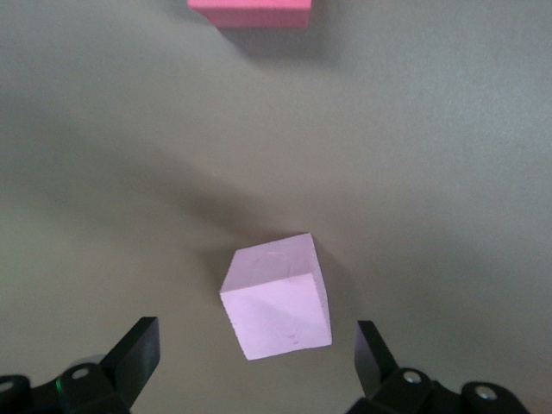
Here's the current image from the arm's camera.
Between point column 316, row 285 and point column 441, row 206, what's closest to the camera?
point column 316, row 285
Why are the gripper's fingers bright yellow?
They are black, not yellow.
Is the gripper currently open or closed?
The gripper is open.
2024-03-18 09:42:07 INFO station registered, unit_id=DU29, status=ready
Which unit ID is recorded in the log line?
DU29
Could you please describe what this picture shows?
A pale pink block lies on a plain greyish surface between two dark gripper fingers, with part of a brighter pink block visible at the top edge.
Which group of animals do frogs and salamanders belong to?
Frogs and salamanders are amphibians.
